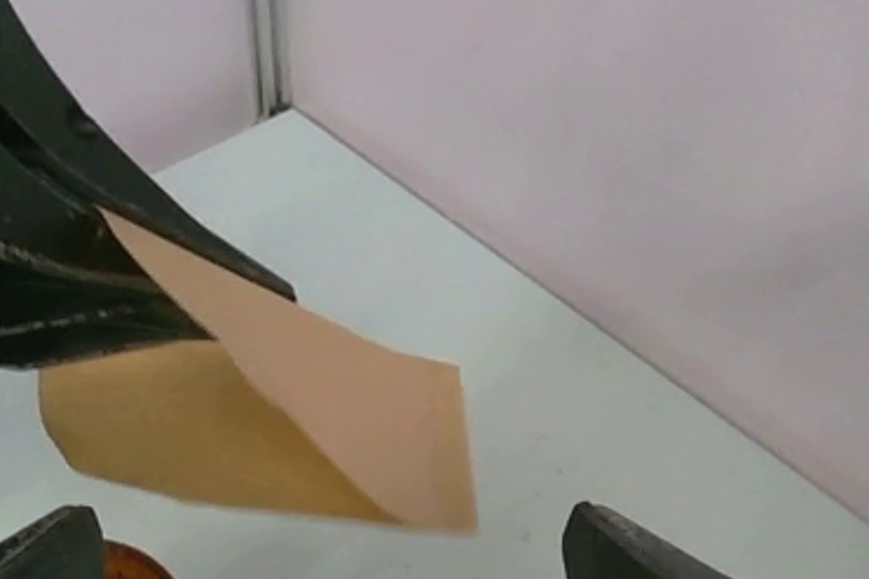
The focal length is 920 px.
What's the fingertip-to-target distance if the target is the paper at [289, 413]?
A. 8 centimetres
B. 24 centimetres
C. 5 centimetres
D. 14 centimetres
C
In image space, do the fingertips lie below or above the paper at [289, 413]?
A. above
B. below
B
